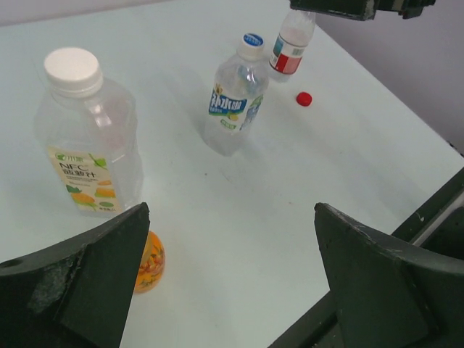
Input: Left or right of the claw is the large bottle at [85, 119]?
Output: Left, judging by the image.
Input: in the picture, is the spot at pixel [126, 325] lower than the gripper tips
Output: Yes.
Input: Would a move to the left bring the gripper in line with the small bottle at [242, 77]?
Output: No.
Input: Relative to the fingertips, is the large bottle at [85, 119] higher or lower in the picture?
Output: In the picture, the large bottle at [85, 119] appears higher than the fingertips.
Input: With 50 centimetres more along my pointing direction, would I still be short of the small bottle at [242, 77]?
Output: No.
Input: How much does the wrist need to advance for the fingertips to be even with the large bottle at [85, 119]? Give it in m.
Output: Estimated 0.109 metres.
